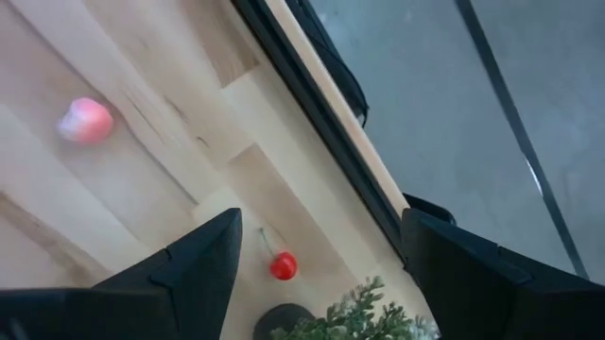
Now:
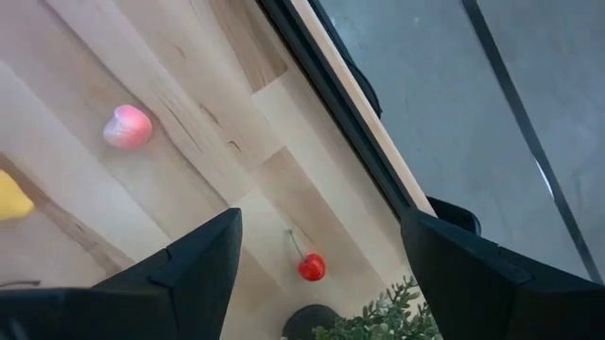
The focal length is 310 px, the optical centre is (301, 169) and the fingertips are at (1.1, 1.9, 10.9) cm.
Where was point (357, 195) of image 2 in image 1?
[331, 192]
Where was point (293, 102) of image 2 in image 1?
[264, 97]
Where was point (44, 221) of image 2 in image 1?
out of view
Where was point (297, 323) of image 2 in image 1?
[268, 323]
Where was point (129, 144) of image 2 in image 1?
[87, 138]
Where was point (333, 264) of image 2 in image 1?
[304, 263]
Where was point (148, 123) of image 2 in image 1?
[109, 117]
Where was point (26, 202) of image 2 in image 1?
out of view
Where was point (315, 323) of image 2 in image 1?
[284, 323]
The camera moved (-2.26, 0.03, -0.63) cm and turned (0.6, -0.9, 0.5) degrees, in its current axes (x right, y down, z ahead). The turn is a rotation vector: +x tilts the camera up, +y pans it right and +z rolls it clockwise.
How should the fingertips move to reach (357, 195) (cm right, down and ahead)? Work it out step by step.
In image 1: (331, 192)
Lens distortion: small
With the camera's turn undone = (331, 192) rotated by (-0.6, 0.9, -0.5) degrees = (336, 195)
Disparity in x = 336 - 357 = -21 px
Pixels from centre = 336 - 301 = 35 px
Depth = (focal length * move right - pixels from centre * move ahead) / disparity = (310 * (-2.26) - 35 * (-0.63)) / (-21) = (-700.6 - (-22.05)) / (-21) = -678.55 / (-21) = 32.3 cm
Right of the camera = (x - centre x) * depth / focal length = (357 - 301) * 32.3 / 310 = 5.8 cm
Down from the camera = (y - centre y) * depth / focal length = (195 - 169) * 32.3 / 310 = 2.7 cm
Offset = (right, down, depth) - fingertips = (5.8, 2.7, 32.3) - (1.1, 1.9, 10.9) = (4.7, 0.8, 21.4) cm
Between the fingers? no
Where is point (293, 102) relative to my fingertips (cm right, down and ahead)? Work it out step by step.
In image 1: (264, 97)
Lens distortion: small
With the camera's turn undone = (264, 97) rotated by (-0.6, 0.9, -0.5) degrees = (268, 101)
Disparity in x = 268 - 293 = -25 px
Pixels from centre = 268 - 301 = -33 px
Depth = (focal length * move right - pixels from centre * move ahead) / disparity = (310 * (-2.26) - (-33) * (-0.63)) / (-25) = (-700.6 - 20.79) / (-25) = -721.39 / (-25) = 28.9 cm
Right of the camera = (x - centre x) * depth / focal length = (293 - 301) * 28.9 / 310 = -0.7 cm
Down from the camera = (y - centre y) * depth / focal length = (102 - 169) * 28.9 / 310 = -6.2 cm
Offset = (right, down, depth) - fingertips = (-0.7, -6.2, 28.9) - (1.1, 1.9, 10.9) = (-1.8, -8.1, 18.0) cm
Between the fingers? no
